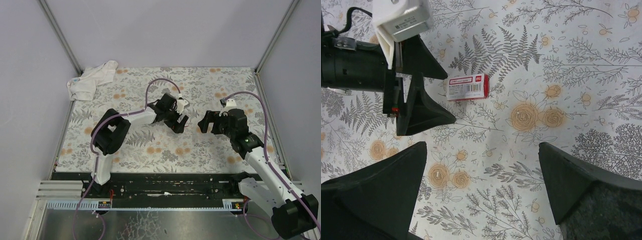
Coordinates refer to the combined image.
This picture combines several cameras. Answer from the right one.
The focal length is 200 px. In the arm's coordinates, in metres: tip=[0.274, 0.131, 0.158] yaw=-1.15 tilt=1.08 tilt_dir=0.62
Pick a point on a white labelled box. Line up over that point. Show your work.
White labelled box: at (402, 18)
Going straight down, the gripper lands at: (519, 150)
Offset right in the image ≈ -0.063 m
Offset up in the image ≈ 0.108 m
Image right, in the arm's axes = (cos(yaw), sin(yaw)) = (cos(-1.15), sin(-1.15)) = (0.408, -0.913)
Image up, in the arm's axes = (-sin(yaw), cos(yaw)) = (0.913, 0.408)
Move = offset right * image right + offset up * image up = -0.063 * (0.408, -0.913) + 0.108 * (0.913, 0.408) = (0.073, 0.102) m
Goal = tip + move = (0.274, 0.131) + (0.073, 0.102) = (0.347, 0.233) m
Distance to move = sqrt(0.073^2 + 0.102^2) = 0.125 m
Lined up to begin with (within 0.02 m)? 0.125 >= 0.02, so no
